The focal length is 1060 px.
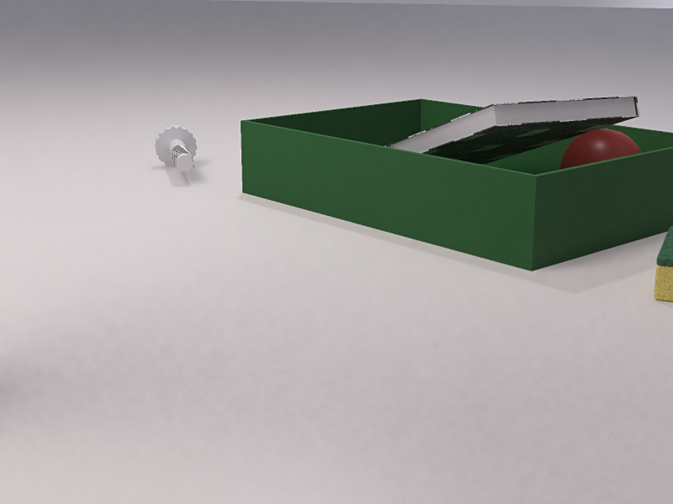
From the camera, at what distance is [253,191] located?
3.544ft

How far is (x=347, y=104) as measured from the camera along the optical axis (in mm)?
1751

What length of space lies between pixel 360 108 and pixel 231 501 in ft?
2.477

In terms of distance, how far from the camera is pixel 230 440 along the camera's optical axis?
533 millimetres

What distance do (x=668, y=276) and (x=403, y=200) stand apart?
0.254 metres

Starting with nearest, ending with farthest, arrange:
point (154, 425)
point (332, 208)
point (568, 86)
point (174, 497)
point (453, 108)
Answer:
point (174, 497) < point (154, 425) < point (332, 208) < point (453, 108) < point (568, 86)

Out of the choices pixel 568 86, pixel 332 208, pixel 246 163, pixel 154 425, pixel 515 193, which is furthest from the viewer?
pixel 568 86

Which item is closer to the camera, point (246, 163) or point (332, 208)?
point (332, 208)

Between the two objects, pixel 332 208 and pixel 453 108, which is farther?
pixel 453 108

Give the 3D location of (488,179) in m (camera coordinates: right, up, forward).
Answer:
(0.120, 0.057, 0.836)

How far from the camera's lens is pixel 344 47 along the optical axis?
2.864 metres

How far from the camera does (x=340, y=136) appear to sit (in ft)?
3.814

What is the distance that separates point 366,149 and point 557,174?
19.2cm

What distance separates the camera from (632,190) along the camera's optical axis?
34.93 inches

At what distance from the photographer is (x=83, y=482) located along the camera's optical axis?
0.491 meters

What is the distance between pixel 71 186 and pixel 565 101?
531mm

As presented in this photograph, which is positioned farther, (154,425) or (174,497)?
(154,425)

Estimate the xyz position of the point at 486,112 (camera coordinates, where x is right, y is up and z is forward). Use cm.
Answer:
(12.4, 11.6, 87.2)

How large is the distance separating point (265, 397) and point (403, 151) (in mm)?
372

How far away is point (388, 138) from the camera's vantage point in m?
1.211

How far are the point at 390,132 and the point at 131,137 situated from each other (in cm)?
40.7

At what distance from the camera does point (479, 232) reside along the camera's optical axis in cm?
85.3

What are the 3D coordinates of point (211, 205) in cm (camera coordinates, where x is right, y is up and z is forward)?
(-12.3, 4.6, 104.0)
